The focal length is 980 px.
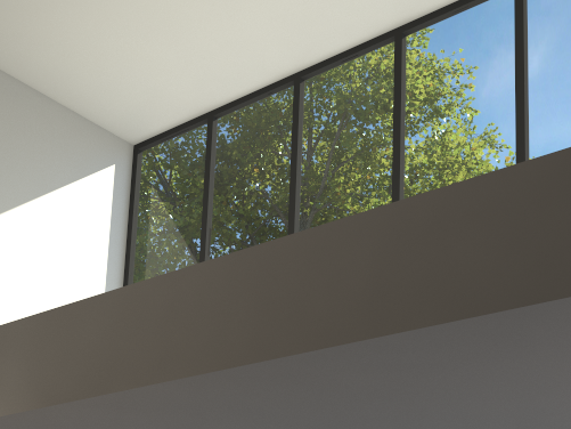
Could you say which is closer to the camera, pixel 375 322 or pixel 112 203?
pixel 375 322

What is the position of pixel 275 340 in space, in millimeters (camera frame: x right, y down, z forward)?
(-37, 476, 3800)

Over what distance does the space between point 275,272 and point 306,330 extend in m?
0.32

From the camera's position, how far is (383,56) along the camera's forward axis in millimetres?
7291

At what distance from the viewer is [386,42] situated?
7319mm

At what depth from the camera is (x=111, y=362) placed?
438 cm

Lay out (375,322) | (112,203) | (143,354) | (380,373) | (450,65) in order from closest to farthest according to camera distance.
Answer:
(375,322)
(380,373)
(143,354)
(450,65)
(112,203)

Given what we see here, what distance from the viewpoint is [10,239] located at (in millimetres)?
7419

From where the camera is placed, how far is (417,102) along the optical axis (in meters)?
6.94

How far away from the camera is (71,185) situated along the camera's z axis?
8059 mm

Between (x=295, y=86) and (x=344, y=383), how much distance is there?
4.01 metres

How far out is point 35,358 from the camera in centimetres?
475

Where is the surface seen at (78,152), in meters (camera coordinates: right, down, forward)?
(-1.68, -0.49, 8.21)

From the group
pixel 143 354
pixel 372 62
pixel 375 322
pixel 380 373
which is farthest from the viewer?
pixel 372 62

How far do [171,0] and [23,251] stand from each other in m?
2.08

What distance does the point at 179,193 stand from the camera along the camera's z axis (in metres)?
8.20

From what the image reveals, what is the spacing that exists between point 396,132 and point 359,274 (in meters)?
3.38

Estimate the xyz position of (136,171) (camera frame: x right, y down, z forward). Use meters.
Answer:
(-1.27, -0.35, 8.62)

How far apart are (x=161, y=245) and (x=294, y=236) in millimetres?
4310

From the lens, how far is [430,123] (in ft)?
22.3

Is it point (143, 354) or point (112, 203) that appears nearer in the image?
point (143, 354)

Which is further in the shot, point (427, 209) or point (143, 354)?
point (143, 354)

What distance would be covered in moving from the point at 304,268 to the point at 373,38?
3.84 m
